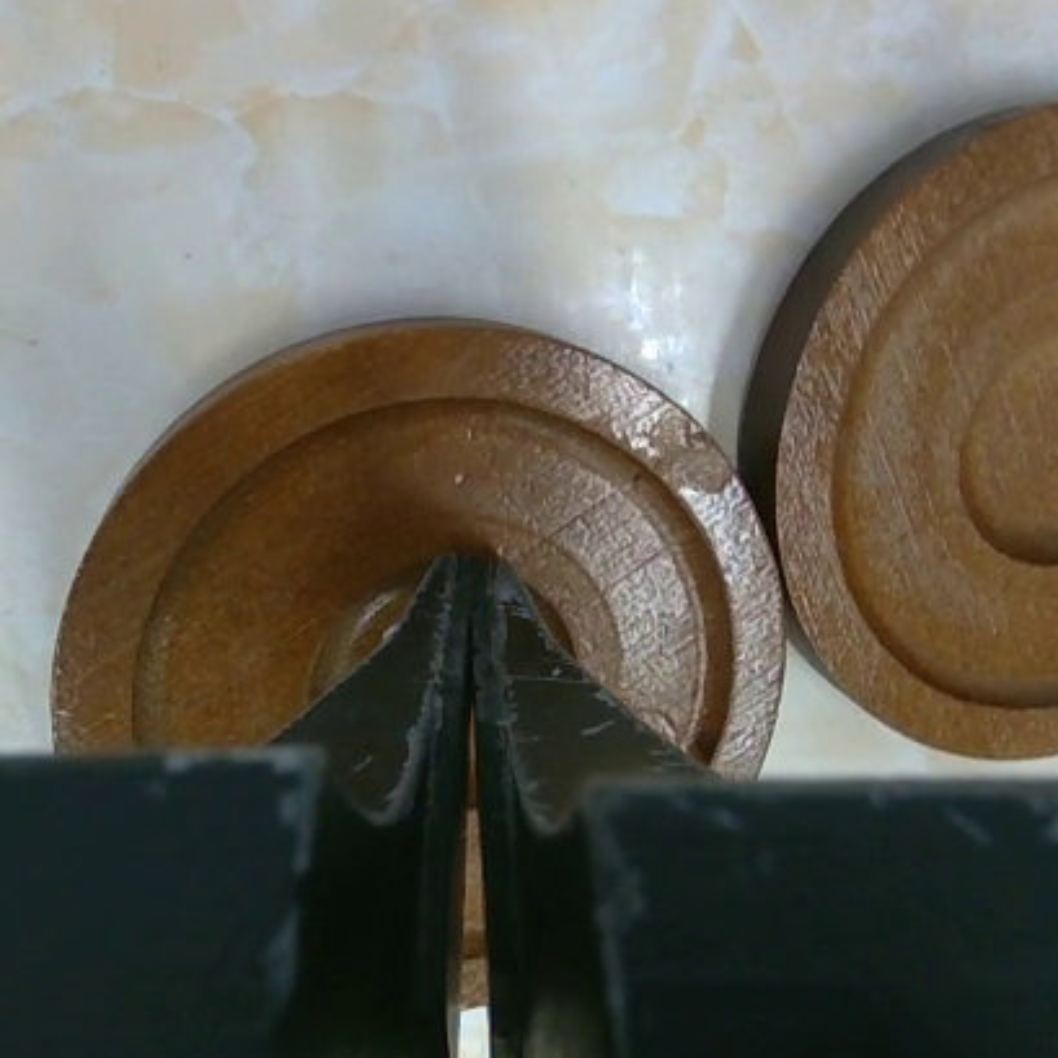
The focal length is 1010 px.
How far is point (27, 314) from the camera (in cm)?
13.6
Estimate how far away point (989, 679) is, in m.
0.170
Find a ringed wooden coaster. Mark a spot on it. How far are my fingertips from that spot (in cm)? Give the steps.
Where the fingertips would meet: pixel (474, 584), depth ≈ 14.9 cm
Ringed wooden coaster: pixel (280, 523), depth ≈ 14.3 cm
Ahead = object depth - fingertip depth = 14.3 - 14.9 = -0.6 cm
Right of the fingertips ≈ -2.7 cm
Down from the fingertips ≈ -0.9 cm
Total distance = √(ahead² + right² + down²) = √((-0.6)² + (-2.7)² + (-0.9)²) = 2.9 cm
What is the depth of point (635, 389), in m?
0.143
